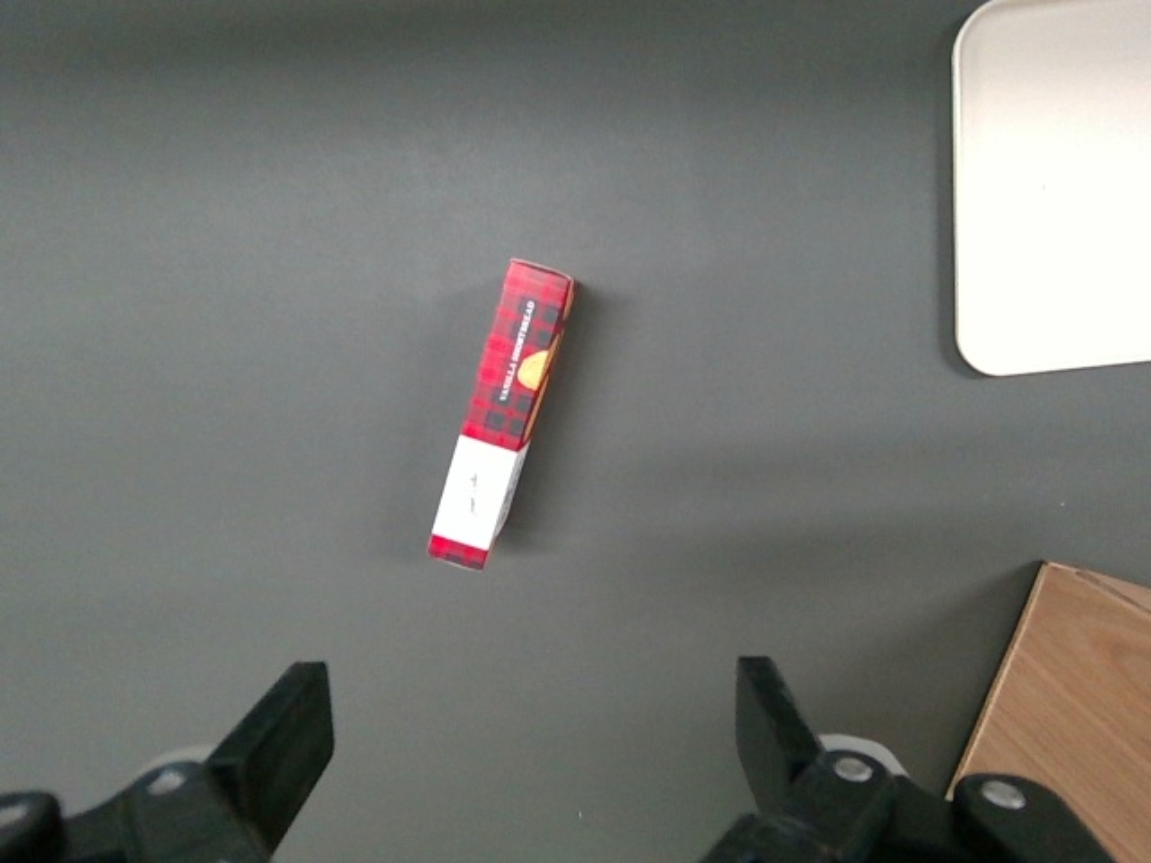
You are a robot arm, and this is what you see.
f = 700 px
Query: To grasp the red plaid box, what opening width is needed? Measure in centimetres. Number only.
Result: 4.4
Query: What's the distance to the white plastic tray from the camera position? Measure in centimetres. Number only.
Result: 49.7
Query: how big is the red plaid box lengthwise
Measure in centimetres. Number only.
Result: 21.5
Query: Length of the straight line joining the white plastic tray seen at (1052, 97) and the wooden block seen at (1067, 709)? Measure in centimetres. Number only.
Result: 43.5
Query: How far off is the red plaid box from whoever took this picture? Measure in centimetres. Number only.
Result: 47.2
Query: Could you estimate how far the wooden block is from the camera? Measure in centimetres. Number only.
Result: 48.9
